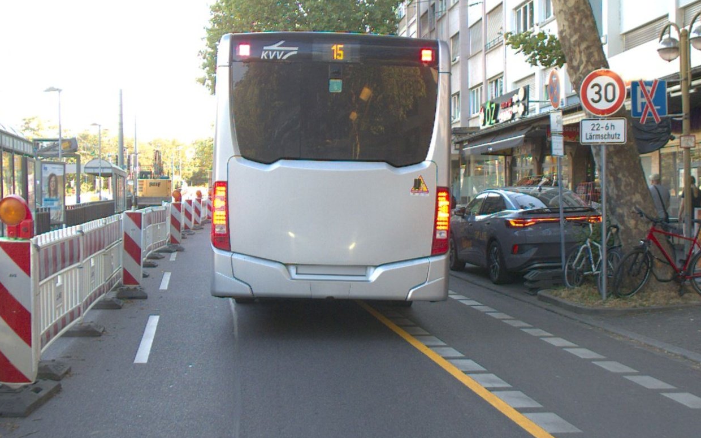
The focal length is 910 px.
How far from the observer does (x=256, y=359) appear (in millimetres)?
8627

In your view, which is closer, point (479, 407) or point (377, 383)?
point (479, 407)

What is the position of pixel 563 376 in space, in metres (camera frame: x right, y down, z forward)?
(1.84, 1.30, 7.96)

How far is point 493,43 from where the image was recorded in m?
39.8

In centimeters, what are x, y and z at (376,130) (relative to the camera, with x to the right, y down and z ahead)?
(26, -85, 922)

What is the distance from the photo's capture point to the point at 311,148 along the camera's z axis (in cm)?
918

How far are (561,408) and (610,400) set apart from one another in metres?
0.51

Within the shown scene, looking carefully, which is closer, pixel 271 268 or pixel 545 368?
pixel 545 368

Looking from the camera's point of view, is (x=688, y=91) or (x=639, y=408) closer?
(x=639, y=408)

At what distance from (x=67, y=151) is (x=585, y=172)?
18.9 meters

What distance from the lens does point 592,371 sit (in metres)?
8.31

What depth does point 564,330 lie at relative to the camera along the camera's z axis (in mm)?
10699

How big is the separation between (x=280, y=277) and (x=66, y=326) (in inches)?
84.0

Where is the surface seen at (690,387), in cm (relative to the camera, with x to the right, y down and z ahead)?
(280, 132, 757)

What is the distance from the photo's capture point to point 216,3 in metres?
54.1

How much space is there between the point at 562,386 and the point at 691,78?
9307mm

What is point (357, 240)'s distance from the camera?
9.24 metres

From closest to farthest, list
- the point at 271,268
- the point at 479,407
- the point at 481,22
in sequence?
the point at 479,407 < the point at 271,268 < the point at 481,22

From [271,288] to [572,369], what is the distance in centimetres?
301

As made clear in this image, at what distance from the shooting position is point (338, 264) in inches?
363

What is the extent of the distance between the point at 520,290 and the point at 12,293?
388 inches

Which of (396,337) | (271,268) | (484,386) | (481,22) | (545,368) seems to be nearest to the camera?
(484,386)

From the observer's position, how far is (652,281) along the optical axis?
12336 millimetres
